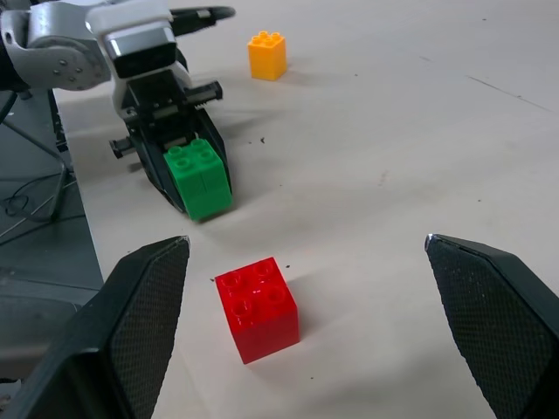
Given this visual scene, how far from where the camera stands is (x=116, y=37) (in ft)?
0.628

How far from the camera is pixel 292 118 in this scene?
313mm

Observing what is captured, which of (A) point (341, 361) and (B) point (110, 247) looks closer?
(A) point (341, 361)

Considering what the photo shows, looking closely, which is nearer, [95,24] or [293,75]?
[95,24]

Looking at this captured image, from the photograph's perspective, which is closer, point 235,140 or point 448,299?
point 448,299

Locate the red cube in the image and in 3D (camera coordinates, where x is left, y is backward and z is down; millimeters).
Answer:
(259,307), at (7, -148, 42)

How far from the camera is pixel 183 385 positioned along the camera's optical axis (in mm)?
159

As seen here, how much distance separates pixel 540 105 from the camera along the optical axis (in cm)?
29.8

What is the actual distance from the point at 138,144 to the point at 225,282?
13.9cm

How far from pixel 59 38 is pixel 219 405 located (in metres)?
0.268

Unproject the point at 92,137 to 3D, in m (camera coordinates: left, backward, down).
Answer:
(0.170, -0.317, -0.065)

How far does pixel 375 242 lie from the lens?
0.683 ft

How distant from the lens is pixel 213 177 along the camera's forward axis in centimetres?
21.3

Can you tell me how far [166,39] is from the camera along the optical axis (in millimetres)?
199

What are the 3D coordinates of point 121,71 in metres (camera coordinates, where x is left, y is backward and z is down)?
(0.093, -0.206, -0.082)

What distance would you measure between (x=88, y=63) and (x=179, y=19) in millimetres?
83

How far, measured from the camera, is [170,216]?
237mm

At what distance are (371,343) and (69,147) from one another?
30.0cm
